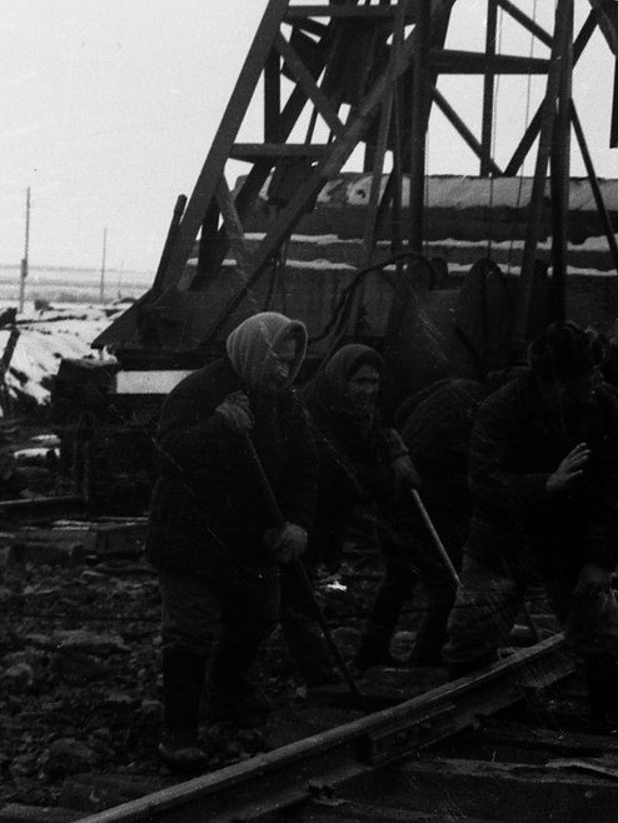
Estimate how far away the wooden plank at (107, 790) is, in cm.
583.6
